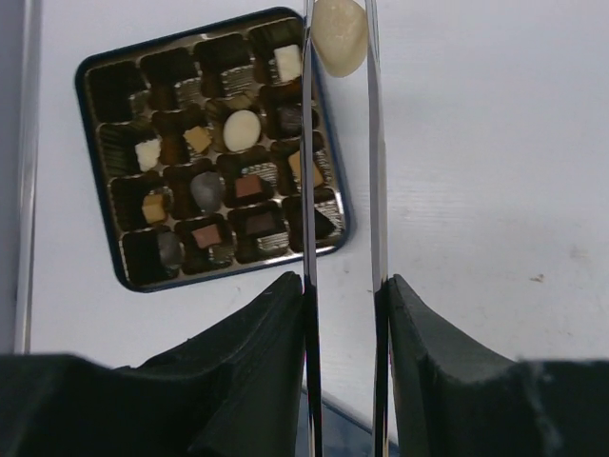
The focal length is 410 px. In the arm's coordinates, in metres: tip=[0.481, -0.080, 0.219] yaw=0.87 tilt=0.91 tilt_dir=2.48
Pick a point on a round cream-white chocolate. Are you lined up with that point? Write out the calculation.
Round cream-white chocolate: at (339, 29)
Where the gripper would land if it went straight down: (366, 260)
Gap right in the image ≈ -0.002 m
Gap up in the image ≈ 0.090 m
Image right, in the arm's axes = (cos(yaw), sin(yaw)) = (cos(0.87), sin(0.87)) = (0.645, 0.764)
Image up, in the arm's axes = (-sin(yaw), cos(yaw)) = (-0.764, 0.645)
Move = gap right * image right + gap up * image up = -0.002 * (0.645, 0.764) + 0.090 * (-0.764, 0.645) = (-0.070, 0.057) m
Target = tip + move = (0.481, -0.080) + (-0.070, 0.057) = (0.411, -0.023) m
Distance to move = sqrt((-0.070)^2 + 0.057^2) = 0.090 m
Lined up (within 0.02 m)? 0.090 >= 0.02, so no
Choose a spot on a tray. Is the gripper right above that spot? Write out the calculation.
Tray: at (163, 88)
Where the gripper would land if it went straight down: (366, 260)
Gap right in the image ≈ -0.169 m
Gap up in the image ≈ 0.141 m
Image right, in the arm's axes = (cos(yaw), sin(yaw)) = (cos(0.87), sin(0.87)) = (0.645, 0.764)
Image up, in the arm's axes = (-sin(yaw), cos(yaw)) = (-0.764, 0.645)
Move = gap right * image right + gap up * image up = -0.169 * (0.645, 0.764) + 0.141 * (-0.764, 0.645) = (-0.217, -0.038) m
Target = tip + move = (0.481, -0.080) + (-0.217, -0.038) = (0.264, -0.118) m
Distance to move = sqrt((-0.217)^2 + (-0.038)^2) = 0.220 m
Lined up (within 0.02 m)? 0.220 >= 0.02, so no
